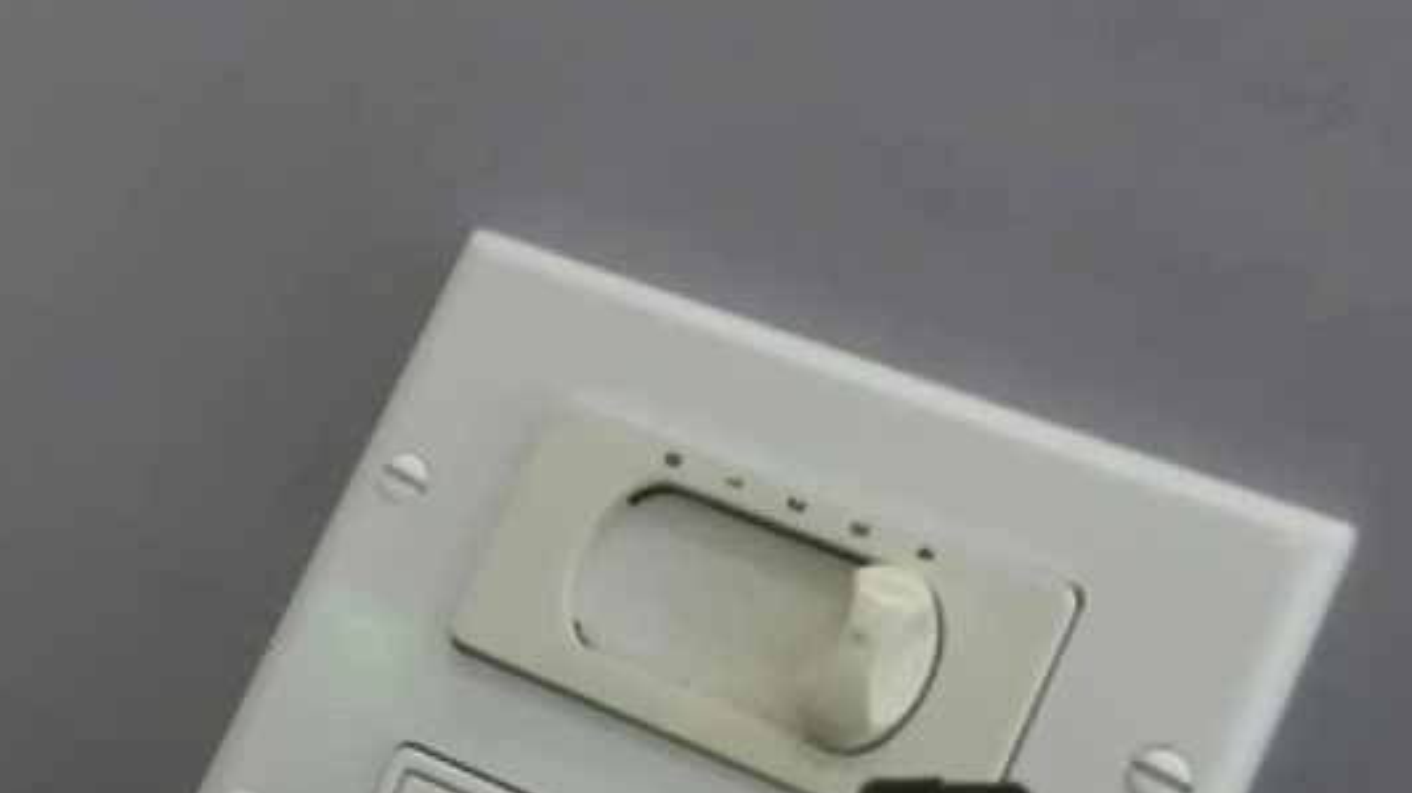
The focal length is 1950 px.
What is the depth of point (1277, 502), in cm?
21.1
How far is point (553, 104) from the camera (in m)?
0.25
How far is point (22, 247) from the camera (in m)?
0.27
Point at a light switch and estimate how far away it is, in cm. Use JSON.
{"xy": [640, 786], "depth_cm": 21.9}
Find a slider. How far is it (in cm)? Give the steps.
Location: (871, 656)
Edge pixels: (836, 752), (917, 570)
Size in the image = sqrt((917 - 836)^2 + (752 - 570)^2) = 199 px
Physical size: about 2.2 cm
Depth = focal length * physical size / size in the image = 1950 * 2.2 / 199 = 21.6 cm
